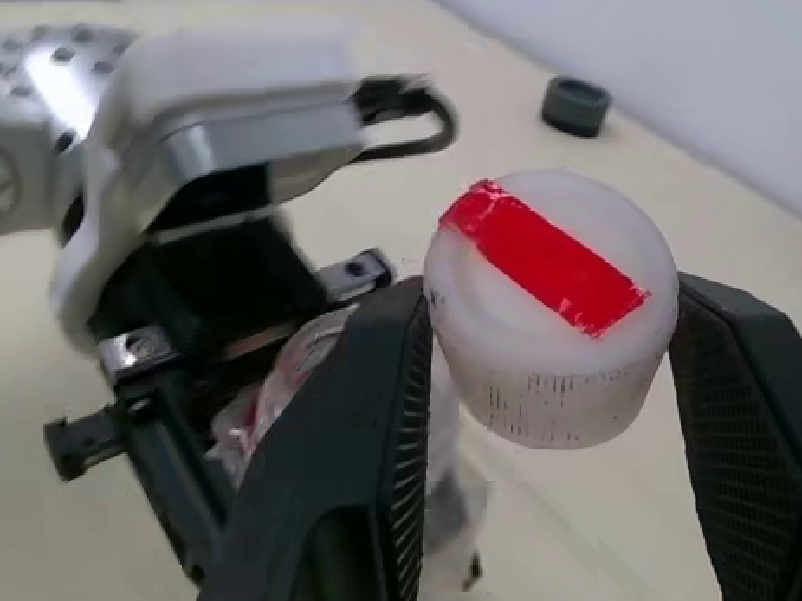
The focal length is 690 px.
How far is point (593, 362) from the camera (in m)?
0.082
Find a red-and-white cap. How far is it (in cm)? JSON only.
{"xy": [548, 302], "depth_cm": 8.6}
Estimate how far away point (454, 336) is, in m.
0.088
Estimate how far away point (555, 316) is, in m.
0.085
